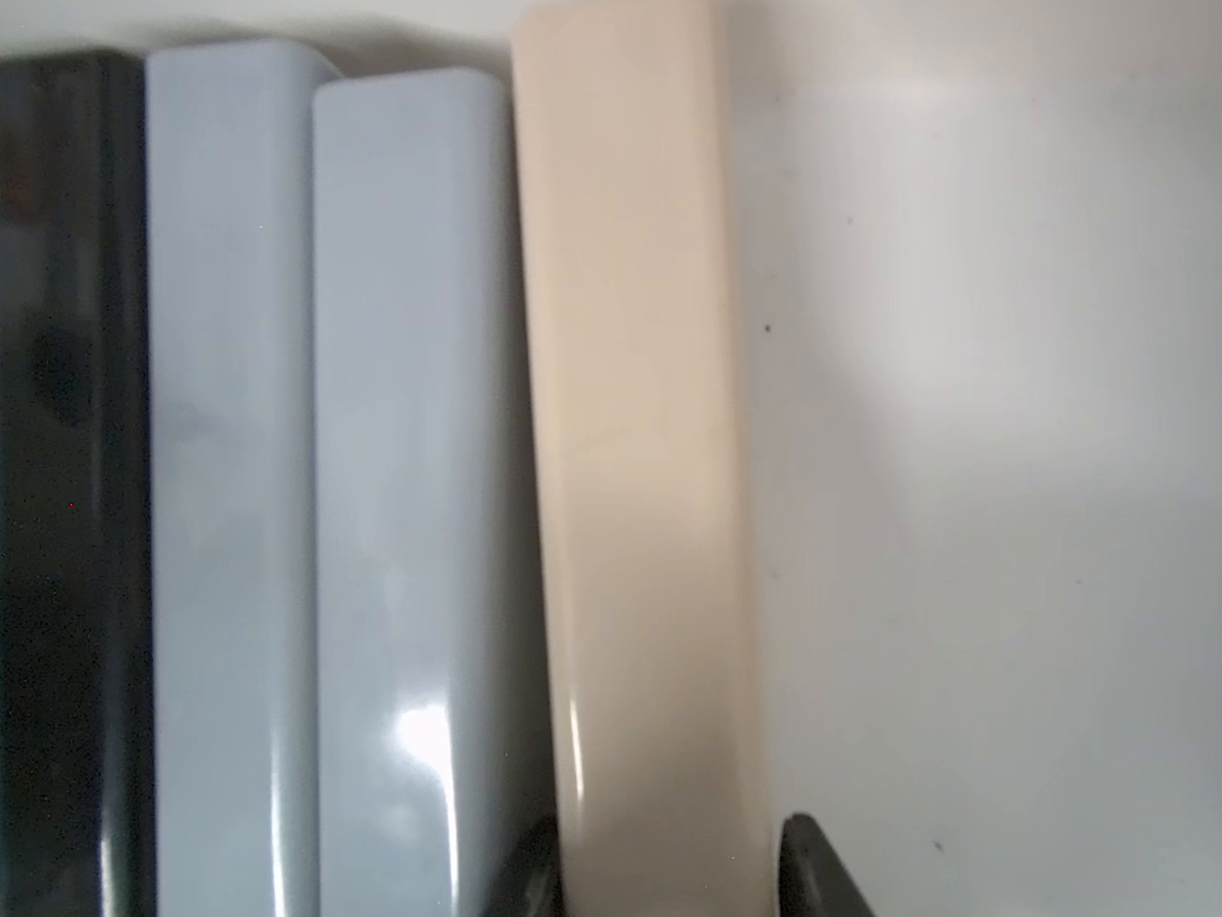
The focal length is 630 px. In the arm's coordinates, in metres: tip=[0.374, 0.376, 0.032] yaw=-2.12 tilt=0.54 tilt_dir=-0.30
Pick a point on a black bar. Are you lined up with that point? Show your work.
Black bar: at (68, 104)
Going straight down, the gripper lands at: (688, 846)
Gap right in the picture ~ -0.085 m
Gap up in the picture ~ 0.100 m
Picture right, in the arm's axes = (cos(yaw), sin(yaw)) = (cos(-2.12), sin(-2.12)) = (-0.522, -0.853)
Picture up, in the arm's axes = (-sin(yaw), cos(yaw)) = (0.853, -0.522)
Move = gap right * picture right + gap up * picture up = -0.085 * (-0.522, -0.853) + 0.100 * (0.853, -0.522) = (0.130, 0.020) m
Goal = tip + move = (0.374, 0.376) + (0.130, 0.020) = (0.504, 0.396) m
Length of the move = sqrt(0.130**2 + 0.020**2) = 0.132 m
Lined up (within 0.02 m)? 0.132 >= 0.02, so no
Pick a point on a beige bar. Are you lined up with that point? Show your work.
Beige bar: at (614, 58)
Going straight down, the gripper lands at: (688, 846)
Gap right in the picture ~ -0.005 m
Gap up in the picture ~ 0.097 m
Picture right, in the arm's axes = (cos(yaw), sin(yaw)) = (cos(-2.12), sin(-2.12)) = (-0.522, -0.853)
Picture up, in the arm's axes = (-sin(yaw), cos(yaw)) = (0.853, -0.522)
Move = gap right * picture right + gap up * picture up = -0.005 * (-0.522, -0.853) + 0.097 * (0.853, -0.522) = (0.085, -0.046) m
Goal = tip + move = (0.374, 0.376) + (0.085, -0.046) = (0.459, 0.330) m
Length of the move = sqrt(0.085**2 + (-0.046)**2) = 0.097 m
Lined up (within 0.02 m)? 0.097 >= 0.02, so no
